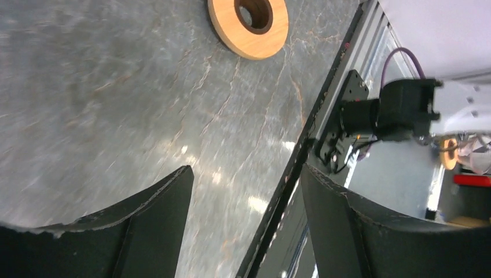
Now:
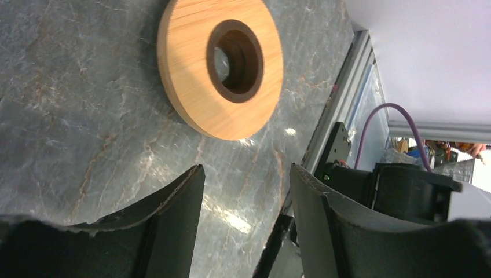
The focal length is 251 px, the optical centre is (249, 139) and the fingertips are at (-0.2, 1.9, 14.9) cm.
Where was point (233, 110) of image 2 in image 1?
[254, 38]
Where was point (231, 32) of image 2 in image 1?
out of view
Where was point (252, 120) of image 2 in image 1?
[268, 47]
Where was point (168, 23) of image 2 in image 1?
out of view
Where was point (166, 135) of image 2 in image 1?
[216, 56]
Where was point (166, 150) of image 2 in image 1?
[216, 64]
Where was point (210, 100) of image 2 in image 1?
[239, 30]
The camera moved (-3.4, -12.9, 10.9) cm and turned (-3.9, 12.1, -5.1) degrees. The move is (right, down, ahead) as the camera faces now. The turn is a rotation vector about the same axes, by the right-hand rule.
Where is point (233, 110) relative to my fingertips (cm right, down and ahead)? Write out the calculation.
Same point in image 1: (254, 38)
Lens distortion: small
With the camera's turn undone = (254, 38) rotated by (3.9, -12.1, 5.1) degrees = (210, 14)
Disparity in y = 14 - 110 = -96 px
Pixels from centre = 14 - 139 = -125 px
Depth = (focal length * move down - pixels from centre * move ahead) / disparity = (251 * (-12.9) - (-125) * 10.9) / (-96) = (-3237.9 - (-1362.5)) / (-96) = -1875.4 / (-96) = 19.5 cm
Right of the camera = (x - centre x) * depth / focal length = (233 - 249) * 19.5 / 251 = -1.2 cm
Down from the camera = (y - centre y) * depth / focal length = (110 - 139) * 19.5 / 251 = -2.3 cm
From the fingertips = (right, down, depth) - fingertips = (-1.2, -2.3, 19.5) - (-0.2, 1.9, 14.9) = (-1.0, -4.2, 4.6) cm
Would the fingertips close on that exact spot? no
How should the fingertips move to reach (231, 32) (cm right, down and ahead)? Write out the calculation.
Same point in image 1: out of view, so can't triangulate
Depth ≈ 18.7 cm
Right of the camera = (x - centre x) * depth / focal length = (231 - 249) * 18.7 / 251 = -1.3 cm
Down from the camera = (y - centre y) * depth / focal length = (32 - 139) * 18.7 / 251 = -8.0 cm
From the fingertips = (right, down, depth) - fingertips = (-1.3, -8.0, 18.7) - (-0.2, 1.9, 14.9) = (-1.1, -9.9, 3.8) cm
Would the fingertips close on that exact spot? no
